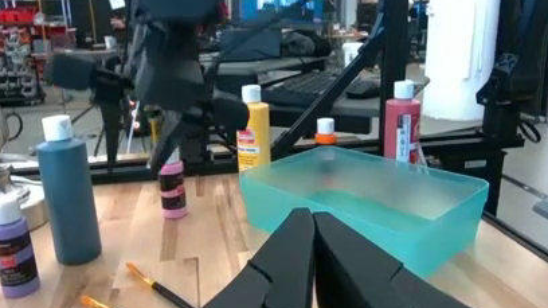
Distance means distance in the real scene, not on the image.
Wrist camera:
Between the spot at pixel (336, 295) and the spot at pixel (355, 269), how far is it?
Answer: Measured in 3D, the distance from the spot at pixel (355, 269) to the spot at pixel (336, 295) is 10 millimetres.
Camera distance of the spot at pixel (58, 190)?
Answer: From the lens, the spot at pixel (58, 190) is about 466 millimetres away.
Is the spot at pixel (62, 223) further away from the camera than the spot at pixel (355, 269)?
Answer: Yes
From the camera's point of view, which is nearer: the spot at pixel (50, 170) or the spot at pixel (247, 289)?
Answer: Checking the spot at pixel (50, 170) against the spot at pixel (247, 289), the one with less depth is the spot at pixel (247, 289).
what depth is the spot at pixel (327, 281) at
Answer: The spot at pixel (327, 281) sits 88 millimetres from the camera.
